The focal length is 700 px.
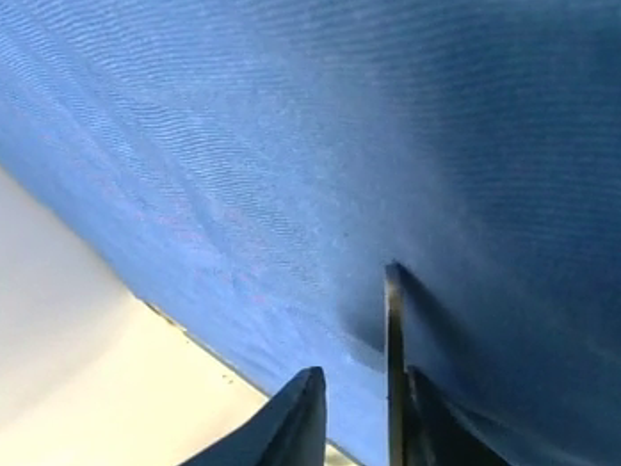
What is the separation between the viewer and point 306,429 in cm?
12.0

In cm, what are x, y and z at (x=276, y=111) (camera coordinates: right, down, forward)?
(-0.3, -1.3, 8.0)

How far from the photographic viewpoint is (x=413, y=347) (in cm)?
11.9

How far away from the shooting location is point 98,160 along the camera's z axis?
0.588ft

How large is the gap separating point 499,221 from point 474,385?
2.16 inches

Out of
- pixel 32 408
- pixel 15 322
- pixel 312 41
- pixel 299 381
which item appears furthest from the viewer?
pixel 32 408

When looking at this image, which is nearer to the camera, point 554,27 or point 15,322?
point 554,27

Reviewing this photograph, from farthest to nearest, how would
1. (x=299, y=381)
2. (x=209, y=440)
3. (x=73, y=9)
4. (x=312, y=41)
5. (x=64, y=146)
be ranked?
1. (x=209, y=440)
2. (x=64, y=146)
3. (x=299, y=381)
4. (x=73, y=9)
5. (x=312, y=41)

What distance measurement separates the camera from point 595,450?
0.316 ft

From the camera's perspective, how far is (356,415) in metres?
0.23

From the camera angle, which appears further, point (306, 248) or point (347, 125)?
point (306, 248)

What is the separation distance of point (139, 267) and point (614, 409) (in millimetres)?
268

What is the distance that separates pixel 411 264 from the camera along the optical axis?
88 millimetres

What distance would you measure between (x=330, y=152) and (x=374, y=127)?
1.2cm

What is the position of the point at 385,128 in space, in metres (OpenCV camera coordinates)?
(0.007, -0.009, 0.065)

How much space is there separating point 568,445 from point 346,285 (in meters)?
0.04

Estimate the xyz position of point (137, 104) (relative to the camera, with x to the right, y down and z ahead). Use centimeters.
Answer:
(-2.7, -2.0, 11.5)

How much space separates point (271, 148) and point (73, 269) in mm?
380

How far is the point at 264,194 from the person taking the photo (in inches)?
4.21

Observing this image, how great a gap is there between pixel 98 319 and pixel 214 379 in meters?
0.16

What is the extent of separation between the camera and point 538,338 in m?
0.08

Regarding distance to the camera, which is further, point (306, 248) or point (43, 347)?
point (43, 347)

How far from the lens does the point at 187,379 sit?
58.4 cm
